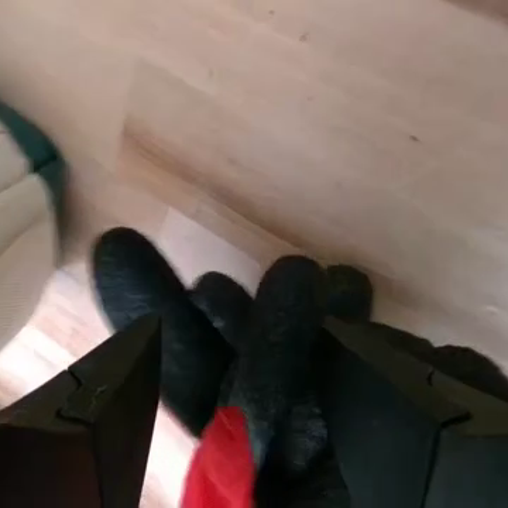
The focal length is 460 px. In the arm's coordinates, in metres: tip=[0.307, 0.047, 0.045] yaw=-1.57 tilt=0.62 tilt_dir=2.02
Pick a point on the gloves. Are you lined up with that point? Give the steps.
Gloves: pixel (265, 370)
Spot straight below the gripper: (240, 335)
Error right in the image ~ 0.010 m
Error up in the image ~ 0.000 m
Image right, in the arm's axes = (cos(yaw), sin(yaw)) = (cos(-1.57), sin(-1.57)) = (0.001, -1.000)
Image up, in the arm's axes = (-sin(yaw), cos(yaw)) = (1.000, 0.001)
Move = error right * image right + error up * image up = 0.010 * (0.001, -1.000) + 0.000 * (1.000, 0.001) = (0.000, -0.010) m
Target = tip + move = (0.307, 0.047) + (0.000, -0.010) = (0.307, 0.037) m
Length of the move = sqrt(0.000**2 + (-0.010)**2) = 0.010 m
Lined up (within 0.02 m)? 0.010 < 0.02, so yes
